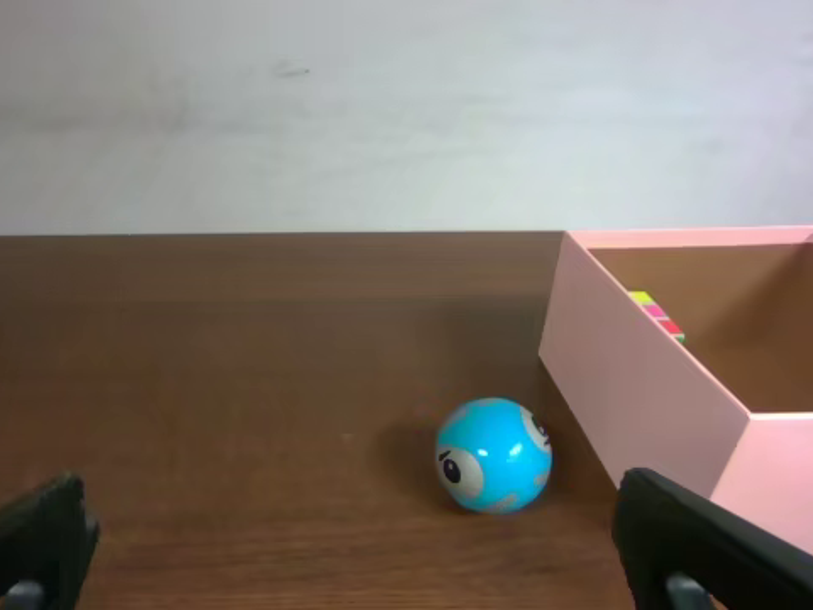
Side to side, the width of the blue ball is about 5.6 centimeters.
The estimated depth of the container from the camera is 28.6 centimeters.
The container @ [644, 383] lies at a distance from the blue ball @ [493, 454] of about 9.3 centimeters.
